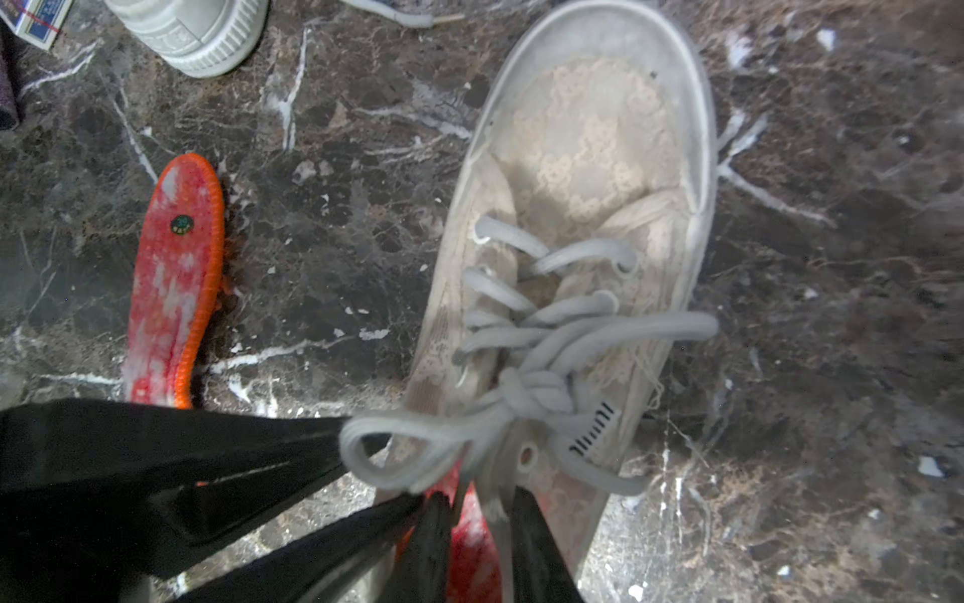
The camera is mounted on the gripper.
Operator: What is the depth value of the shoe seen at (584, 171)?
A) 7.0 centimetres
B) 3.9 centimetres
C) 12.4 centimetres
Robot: C)
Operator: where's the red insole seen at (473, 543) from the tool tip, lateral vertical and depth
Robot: left: 0.2 centimetres; down: 1.8 centimetres; forward: 0.0 centimetres
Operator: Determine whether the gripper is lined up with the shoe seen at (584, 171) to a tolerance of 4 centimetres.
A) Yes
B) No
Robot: B)
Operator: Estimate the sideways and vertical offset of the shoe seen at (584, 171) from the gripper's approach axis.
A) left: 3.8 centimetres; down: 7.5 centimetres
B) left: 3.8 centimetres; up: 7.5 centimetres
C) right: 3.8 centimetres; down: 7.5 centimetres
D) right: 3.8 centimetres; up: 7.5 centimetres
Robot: D)
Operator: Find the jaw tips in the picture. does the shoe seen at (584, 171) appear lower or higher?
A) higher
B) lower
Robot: A)
